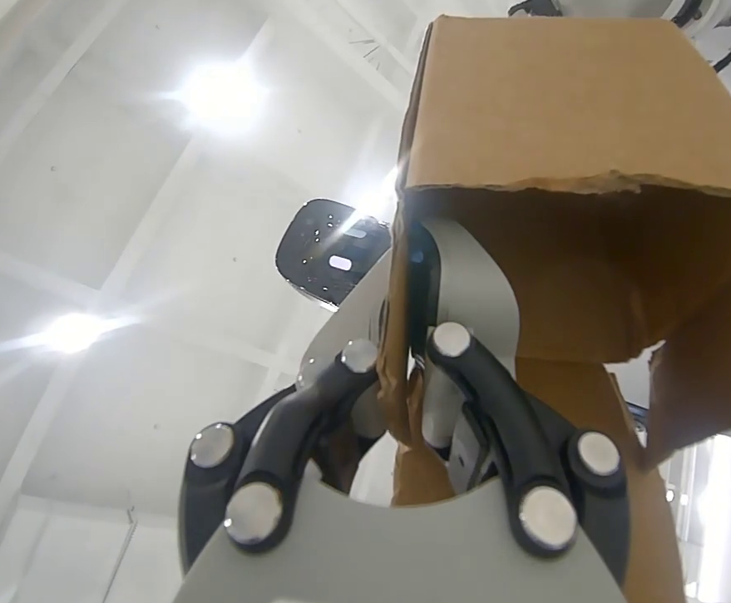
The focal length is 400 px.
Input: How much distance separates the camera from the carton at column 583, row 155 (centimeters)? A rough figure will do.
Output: ~8cm
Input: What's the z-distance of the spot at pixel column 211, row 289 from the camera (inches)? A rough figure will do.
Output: ~159in
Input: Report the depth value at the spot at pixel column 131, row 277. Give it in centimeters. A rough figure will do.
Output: ~380cm
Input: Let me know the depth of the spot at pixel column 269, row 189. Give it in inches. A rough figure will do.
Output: ~154in
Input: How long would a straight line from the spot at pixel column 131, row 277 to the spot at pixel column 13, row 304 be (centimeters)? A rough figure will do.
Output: ~99cm
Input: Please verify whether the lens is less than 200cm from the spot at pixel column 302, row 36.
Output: no
